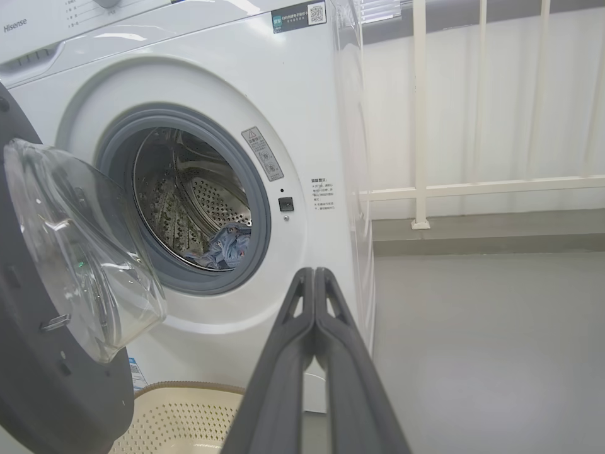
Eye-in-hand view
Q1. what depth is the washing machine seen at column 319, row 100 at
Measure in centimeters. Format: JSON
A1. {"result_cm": 40.5}

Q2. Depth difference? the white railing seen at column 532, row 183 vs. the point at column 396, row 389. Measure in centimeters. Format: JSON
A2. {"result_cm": 56.5}

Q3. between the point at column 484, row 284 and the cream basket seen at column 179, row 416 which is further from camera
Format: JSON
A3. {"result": "point at column 484, row 284"}

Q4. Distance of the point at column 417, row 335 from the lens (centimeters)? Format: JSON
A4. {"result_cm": 82.4}

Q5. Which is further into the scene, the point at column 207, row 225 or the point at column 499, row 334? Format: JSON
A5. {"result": "point at column 207, row 225"}

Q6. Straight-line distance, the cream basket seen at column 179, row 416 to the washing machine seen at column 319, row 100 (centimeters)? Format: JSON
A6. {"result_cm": 64.4}

